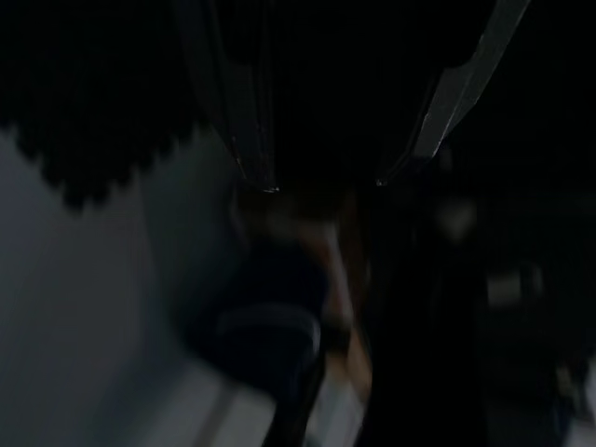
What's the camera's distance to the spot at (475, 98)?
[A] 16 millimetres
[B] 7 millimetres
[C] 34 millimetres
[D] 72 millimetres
[D] 72 millimetres
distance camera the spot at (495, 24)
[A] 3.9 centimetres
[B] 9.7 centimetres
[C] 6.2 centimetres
[C] 6.2 centimetres
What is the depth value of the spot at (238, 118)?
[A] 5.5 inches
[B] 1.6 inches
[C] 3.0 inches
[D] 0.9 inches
[C] 3.0 inches
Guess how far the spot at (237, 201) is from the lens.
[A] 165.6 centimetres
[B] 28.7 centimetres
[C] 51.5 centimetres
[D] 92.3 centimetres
[D] 92.3 centimetres
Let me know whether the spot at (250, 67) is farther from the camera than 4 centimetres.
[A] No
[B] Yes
[B] Yes
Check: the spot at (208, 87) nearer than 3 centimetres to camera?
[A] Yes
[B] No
[B] No
